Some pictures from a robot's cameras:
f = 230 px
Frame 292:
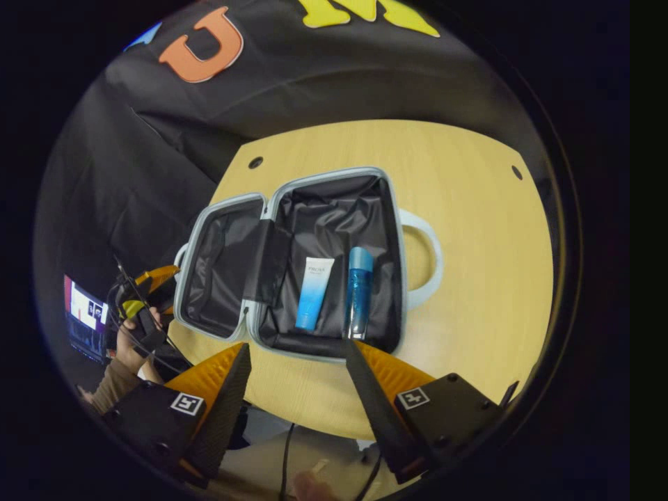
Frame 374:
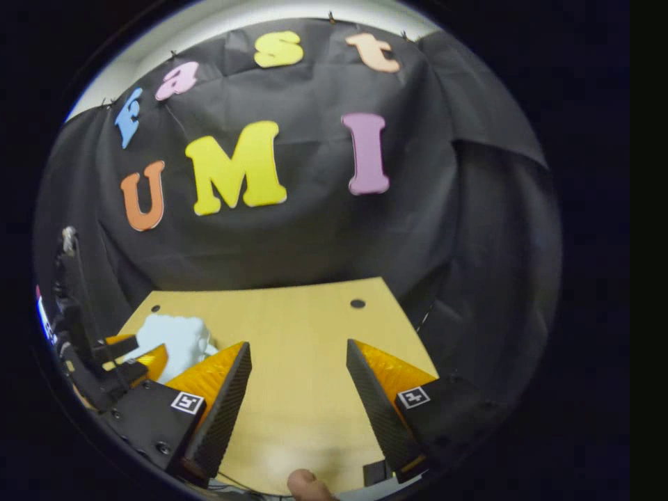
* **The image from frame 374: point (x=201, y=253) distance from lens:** 76 cm
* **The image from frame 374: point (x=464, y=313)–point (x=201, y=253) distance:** 122 cm
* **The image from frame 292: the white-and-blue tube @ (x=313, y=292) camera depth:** 35 cm
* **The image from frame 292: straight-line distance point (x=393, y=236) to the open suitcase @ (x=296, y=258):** 19 cm
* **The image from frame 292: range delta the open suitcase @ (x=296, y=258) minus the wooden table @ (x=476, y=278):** 10 cm
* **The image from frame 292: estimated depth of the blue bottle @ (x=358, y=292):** 31 cm
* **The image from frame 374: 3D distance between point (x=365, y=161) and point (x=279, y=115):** 34 cm
